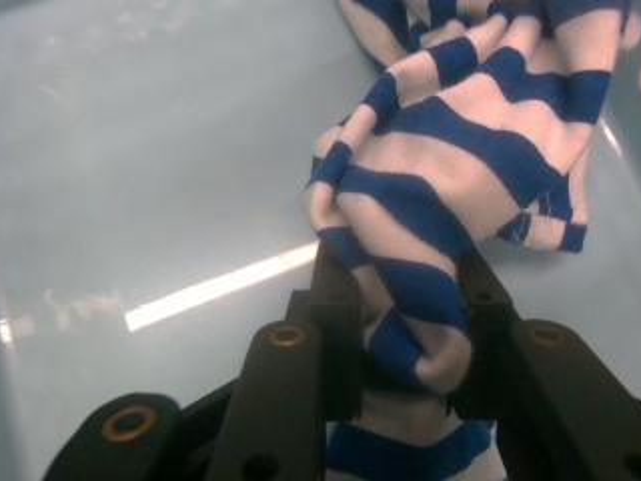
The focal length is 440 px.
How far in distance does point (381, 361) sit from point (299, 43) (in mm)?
104

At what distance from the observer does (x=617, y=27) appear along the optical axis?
0.266ft

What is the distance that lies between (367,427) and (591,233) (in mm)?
88

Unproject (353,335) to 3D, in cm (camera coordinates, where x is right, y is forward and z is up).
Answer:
(0.6, 7.8, -1.7)

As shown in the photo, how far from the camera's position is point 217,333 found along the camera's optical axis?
12.8 cm

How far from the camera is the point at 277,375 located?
0.205 feet

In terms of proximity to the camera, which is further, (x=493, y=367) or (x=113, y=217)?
(x=113, y=217)

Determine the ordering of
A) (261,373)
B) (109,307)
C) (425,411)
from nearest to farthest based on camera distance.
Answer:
(261,373), (425,411), (109,307)

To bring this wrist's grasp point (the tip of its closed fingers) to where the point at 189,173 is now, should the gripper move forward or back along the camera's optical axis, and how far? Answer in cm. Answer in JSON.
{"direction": "forward", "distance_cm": 2.2}

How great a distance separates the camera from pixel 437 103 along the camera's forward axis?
0.082 meters

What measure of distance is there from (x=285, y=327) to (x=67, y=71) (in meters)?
0.120

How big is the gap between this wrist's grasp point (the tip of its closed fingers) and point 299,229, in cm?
3.2

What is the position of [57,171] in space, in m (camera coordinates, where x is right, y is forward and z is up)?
(-0.079, 0.136, 0.021)

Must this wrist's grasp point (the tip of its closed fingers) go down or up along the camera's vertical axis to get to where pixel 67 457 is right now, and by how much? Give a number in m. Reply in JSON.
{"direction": "down", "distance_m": 0.018}

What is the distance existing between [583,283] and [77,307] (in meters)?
0.148

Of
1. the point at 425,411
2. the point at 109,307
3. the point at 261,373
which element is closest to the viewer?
the point at 261,373

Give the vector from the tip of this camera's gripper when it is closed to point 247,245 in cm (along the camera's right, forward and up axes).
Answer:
(-3.9, 1.8, 0.6)

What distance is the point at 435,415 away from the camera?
0.086 m

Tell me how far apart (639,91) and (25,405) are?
19.6 centimetres

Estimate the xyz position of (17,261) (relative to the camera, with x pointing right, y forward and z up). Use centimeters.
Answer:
(-8.8, 13.2, -0.6)

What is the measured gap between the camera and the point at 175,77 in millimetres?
139

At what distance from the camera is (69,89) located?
5.49 inches

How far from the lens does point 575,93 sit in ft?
0.258

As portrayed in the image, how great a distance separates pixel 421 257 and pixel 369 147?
0.084 feet

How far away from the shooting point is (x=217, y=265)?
0.428 feet

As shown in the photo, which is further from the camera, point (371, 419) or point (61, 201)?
point (61, 201)

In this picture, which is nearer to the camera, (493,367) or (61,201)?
(493,367)
